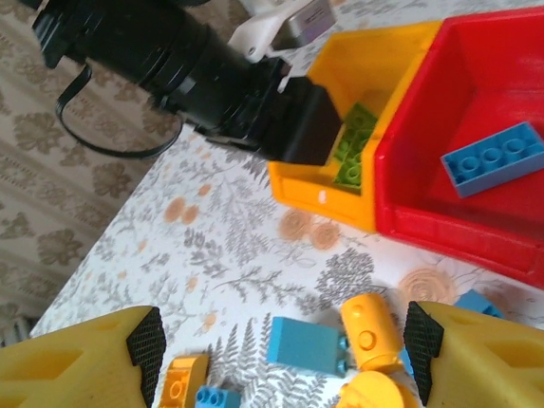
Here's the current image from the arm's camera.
**Question:** How far should the jaws open to grab the blue brick at 515,152? Measure in mm.
**Answer:** The estimated width of the blue brick at 515,152 is 36 mm.

**Question:** What's the distance from my viewpoint to the yellow bin? Measure in mm.
**Answer:** The yellow bin sits 389 mm from the camera.

**Question:** Compute the depth of the blue brick at 515,152 in camera coordinates. Measure in mm.
**Answer:** The camera sees the blue brick at 515,152 at a depth of 275 mm.

